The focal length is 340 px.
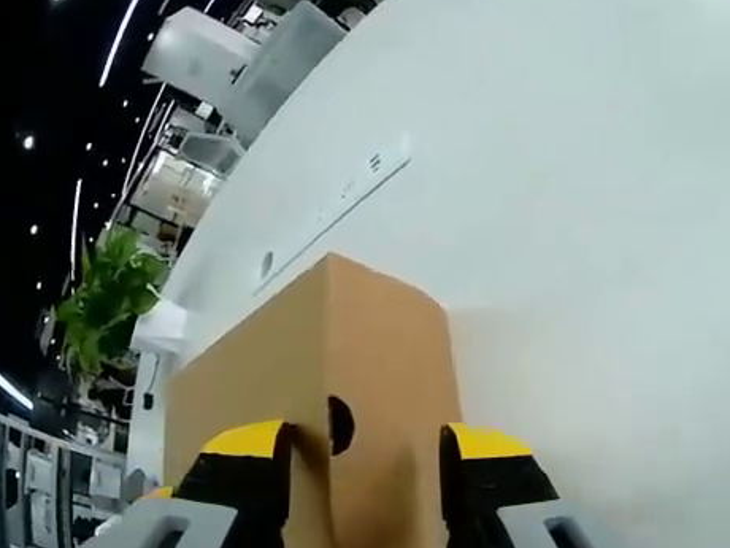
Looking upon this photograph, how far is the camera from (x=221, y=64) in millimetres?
3975

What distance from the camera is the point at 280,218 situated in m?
0.512

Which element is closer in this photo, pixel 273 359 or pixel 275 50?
pixel 273 359

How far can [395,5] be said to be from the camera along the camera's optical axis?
1.464ft

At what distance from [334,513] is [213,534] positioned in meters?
0.056

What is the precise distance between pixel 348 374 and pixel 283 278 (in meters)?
0.323

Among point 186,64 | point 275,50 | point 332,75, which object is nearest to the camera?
point 332,75

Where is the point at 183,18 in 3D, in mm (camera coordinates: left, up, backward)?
(2749, 4001, -3462)

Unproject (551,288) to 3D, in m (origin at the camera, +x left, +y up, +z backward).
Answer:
(-0.096, -0.007, -0.153)

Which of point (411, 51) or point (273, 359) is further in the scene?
point (411, 51)

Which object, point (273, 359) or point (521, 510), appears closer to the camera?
point (521, 510)

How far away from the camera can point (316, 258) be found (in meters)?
0.371

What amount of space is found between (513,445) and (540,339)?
8.0 centimetres

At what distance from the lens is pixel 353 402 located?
0.385ft

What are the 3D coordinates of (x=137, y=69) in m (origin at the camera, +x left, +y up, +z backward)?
(3.528, 3.259, -3.601)

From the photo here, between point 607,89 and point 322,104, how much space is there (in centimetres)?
49.5

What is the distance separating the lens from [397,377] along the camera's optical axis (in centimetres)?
13.8

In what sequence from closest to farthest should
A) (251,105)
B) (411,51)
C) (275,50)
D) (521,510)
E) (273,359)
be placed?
(521,510), (273,359), (411,51), (275,50), (251,105)

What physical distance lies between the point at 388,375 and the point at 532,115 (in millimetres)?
189

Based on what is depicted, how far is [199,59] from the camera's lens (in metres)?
3.849

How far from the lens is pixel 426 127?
11.01 inches

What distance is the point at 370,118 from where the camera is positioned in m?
0.373

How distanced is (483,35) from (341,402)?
32.9 cm
